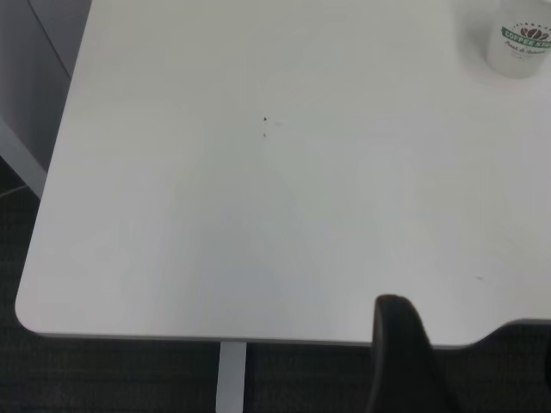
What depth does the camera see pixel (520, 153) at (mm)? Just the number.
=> 555
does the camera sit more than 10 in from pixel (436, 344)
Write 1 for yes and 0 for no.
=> 1
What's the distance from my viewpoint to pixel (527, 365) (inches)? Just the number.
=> 54.2
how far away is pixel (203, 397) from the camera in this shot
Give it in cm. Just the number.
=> 135.8
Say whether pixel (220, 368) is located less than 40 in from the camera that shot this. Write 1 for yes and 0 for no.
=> 0
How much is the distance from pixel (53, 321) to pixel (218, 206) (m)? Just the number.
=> 0.187
